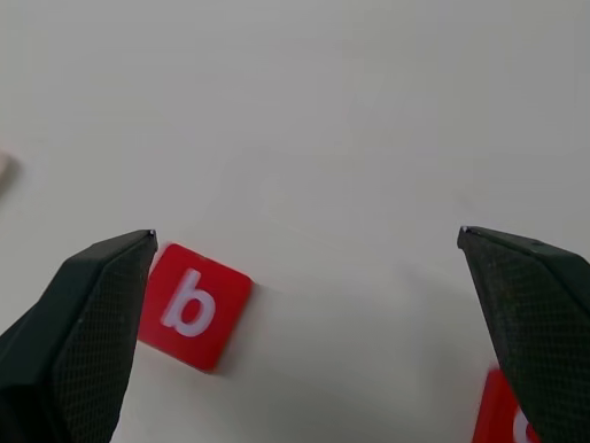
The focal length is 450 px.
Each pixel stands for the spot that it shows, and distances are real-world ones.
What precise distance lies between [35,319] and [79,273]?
0.035ft

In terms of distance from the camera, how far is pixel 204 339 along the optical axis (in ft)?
0.486

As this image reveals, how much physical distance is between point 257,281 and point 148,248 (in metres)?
0.067

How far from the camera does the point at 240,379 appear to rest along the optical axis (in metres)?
0.143

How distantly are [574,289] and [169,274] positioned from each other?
120 millimetres

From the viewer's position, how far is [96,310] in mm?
68

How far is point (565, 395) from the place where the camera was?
72 millimetres

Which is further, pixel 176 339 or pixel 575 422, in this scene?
pixel 176 339

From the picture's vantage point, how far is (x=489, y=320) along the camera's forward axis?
0.096m

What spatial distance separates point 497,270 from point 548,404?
25mm

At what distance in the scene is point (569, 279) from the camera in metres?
0.075

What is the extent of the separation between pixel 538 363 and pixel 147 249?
7.7 cm

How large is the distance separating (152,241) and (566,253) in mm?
81

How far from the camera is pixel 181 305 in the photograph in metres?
0.152

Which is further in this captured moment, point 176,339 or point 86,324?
point 176,339

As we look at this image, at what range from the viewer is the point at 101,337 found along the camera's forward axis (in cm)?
6.9

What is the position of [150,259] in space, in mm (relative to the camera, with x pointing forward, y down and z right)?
(102, 9, -33)

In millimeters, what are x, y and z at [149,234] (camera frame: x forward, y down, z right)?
(100, 3, -33)

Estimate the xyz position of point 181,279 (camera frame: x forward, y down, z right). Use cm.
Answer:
(15.6, 2.0, -3.9)

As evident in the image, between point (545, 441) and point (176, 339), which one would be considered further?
point (176, 339)

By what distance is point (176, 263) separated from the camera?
0.516 feet
